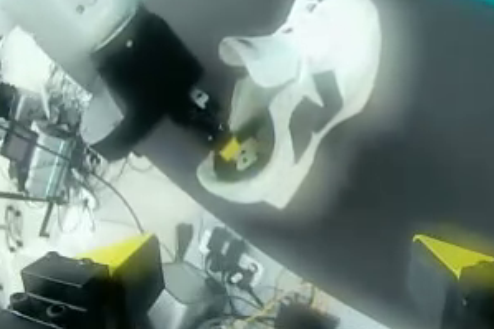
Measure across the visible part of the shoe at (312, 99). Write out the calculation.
Real size: about 14.8 cm
Edge pixels: (236, 85), (361, 108)
Apparent size = sqrt((361 - 236)^2 + (108 - 85)^2) = 127 px
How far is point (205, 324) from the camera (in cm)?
103.8
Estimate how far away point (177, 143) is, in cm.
53.1
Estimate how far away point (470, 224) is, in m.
0.331
